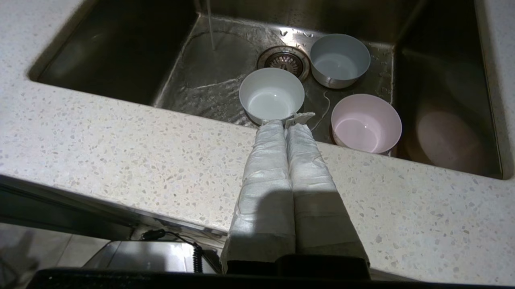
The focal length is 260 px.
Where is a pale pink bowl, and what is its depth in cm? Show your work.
Location: (365, 119)
Edges: (332, 115), (401, 130)
Size in pixels = sqrt((401 - 332)**2 + (130 - 115)**2) = 71 px
Real size ~ 13.2 cm
Depth = focal length * real size / size in pixels = 260 * 13.2 / 71 = 48.3 cm
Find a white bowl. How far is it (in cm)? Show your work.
Location: (270, 87)
Edges: (240, 100), (303, 88)
Size in pixels = sqrt((303 - 240)**2 + (100 - 88)**2) = 64 px
Real size ~ 12.7 cm
Depth = focal length * real size / size in pixels = 260 * 12.7 / 64 = 51.6 cm
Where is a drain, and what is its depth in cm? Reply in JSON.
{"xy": [283, 57], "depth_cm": 58.2}
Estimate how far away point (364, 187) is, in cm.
21.8
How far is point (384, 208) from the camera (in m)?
0.211
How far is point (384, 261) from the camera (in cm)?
19.2
